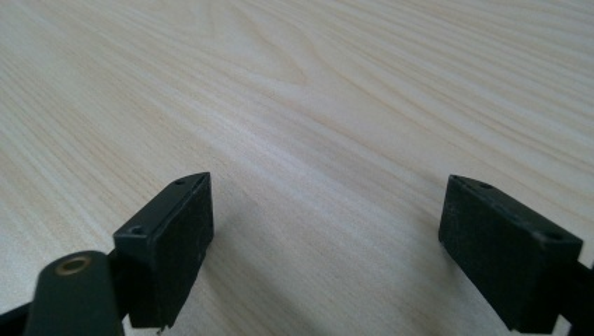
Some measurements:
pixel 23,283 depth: 97 millimeters
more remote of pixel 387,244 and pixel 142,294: pixel 387,244
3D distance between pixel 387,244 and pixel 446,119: 62 millimeters
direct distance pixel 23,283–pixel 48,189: 34 millimeters
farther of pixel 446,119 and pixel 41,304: pixel 446,119
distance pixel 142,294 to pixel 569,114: 168 millimeters
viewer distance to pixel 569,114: 128 millimeters
